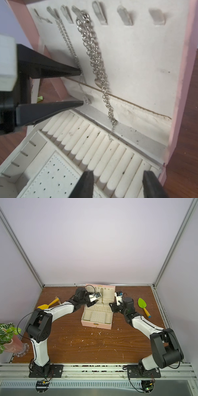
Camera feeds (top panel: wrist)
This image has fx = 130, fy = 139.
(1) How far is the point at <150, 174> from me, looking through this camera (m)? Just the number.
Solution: 0.078
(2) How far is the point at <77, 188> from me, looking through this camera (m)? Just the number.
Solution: 0.078
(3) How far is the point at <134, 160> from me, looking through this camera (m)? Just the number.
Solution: 0.179
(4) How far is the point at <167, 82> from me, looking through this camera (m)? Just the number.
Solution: 0.108
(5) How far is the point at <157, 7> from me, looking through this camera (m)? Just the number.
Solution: 0.080
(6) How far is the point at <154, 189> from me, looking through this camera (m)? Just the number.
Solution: 0.065
